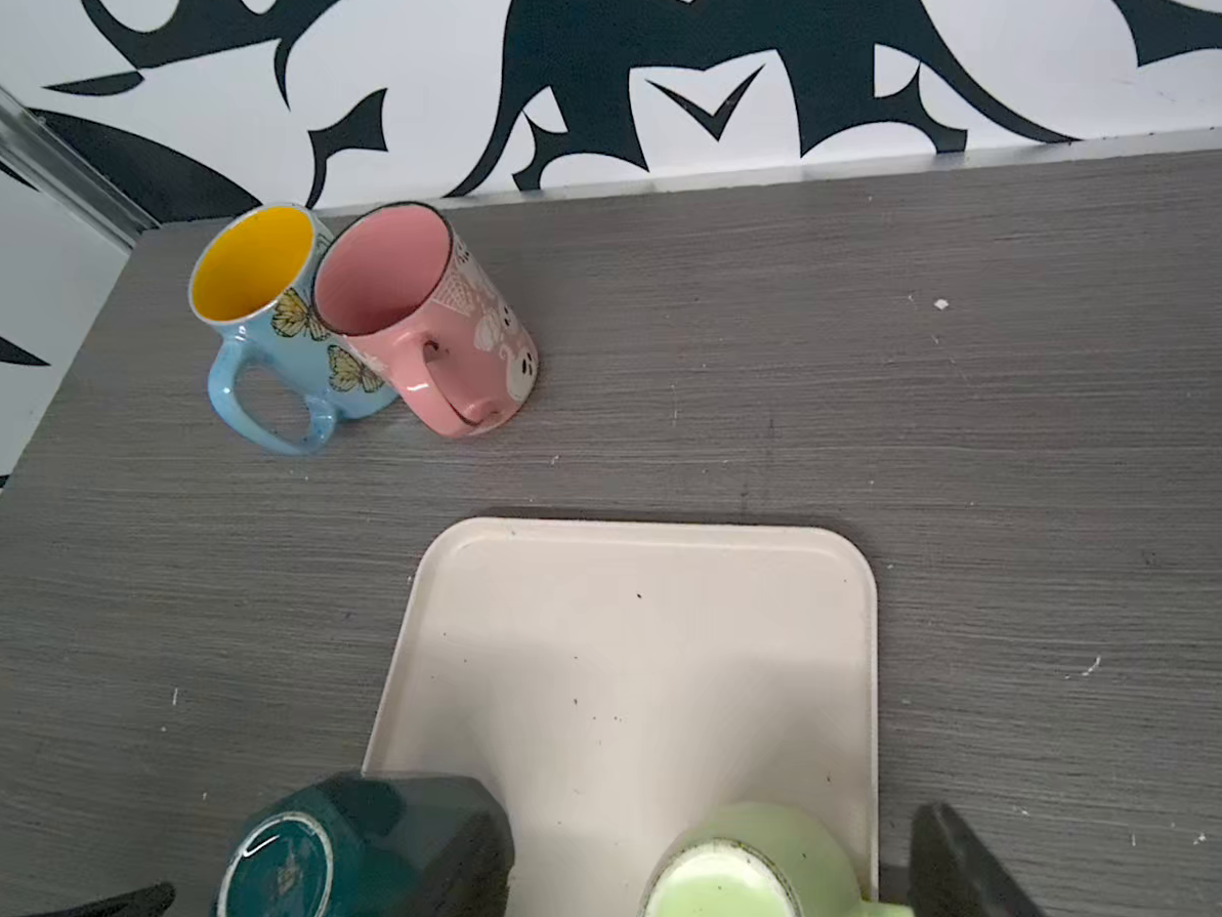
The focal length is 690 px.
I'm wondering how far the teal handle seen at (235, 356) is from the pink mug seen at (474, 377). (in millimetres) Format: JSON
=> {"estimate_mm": 134}
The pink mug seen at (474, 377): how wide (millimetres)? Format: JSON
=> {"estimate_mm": 78}
